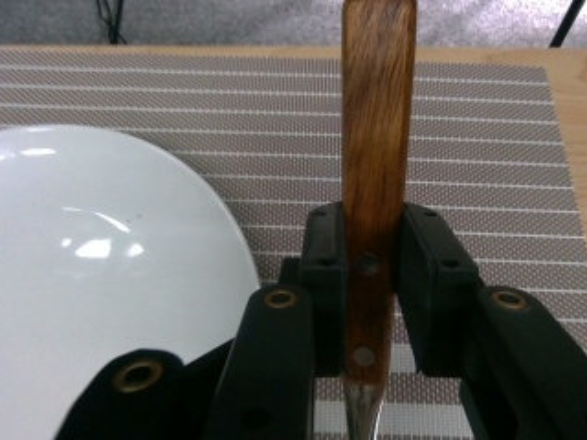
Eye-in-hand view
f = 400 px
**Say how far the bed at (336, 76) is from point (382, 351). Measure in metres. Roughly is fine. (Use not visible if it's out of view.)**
not visible

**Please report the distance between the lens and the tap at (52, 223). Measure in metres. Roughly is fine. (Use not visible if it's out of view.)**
not visible

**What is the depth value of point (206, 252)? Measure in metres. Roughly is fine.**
about 0.17 metres

